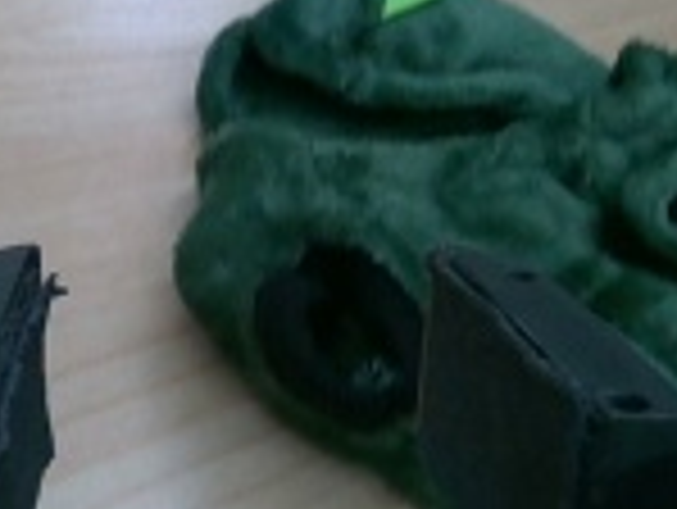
Tell me if the garment at (533, 152) is nearer to the camera than 0.12 metres. (Y/N)
N.

Tell me the distance from the viewpoint to pixel (15, 470). Measure in metres.
0.079 metres.

From the camera's point of view, is pixel (502, 197) more than 0.2 metres away? (Y/N)
Y.

Please give distance of pixel (15, 470) from the garment at (533, 152). Measure in metres.
0.203 metres.

How far apart are pixel (502, 197) and pixel (470, 447) in real space, point to point (metres)?
0.163 metres.

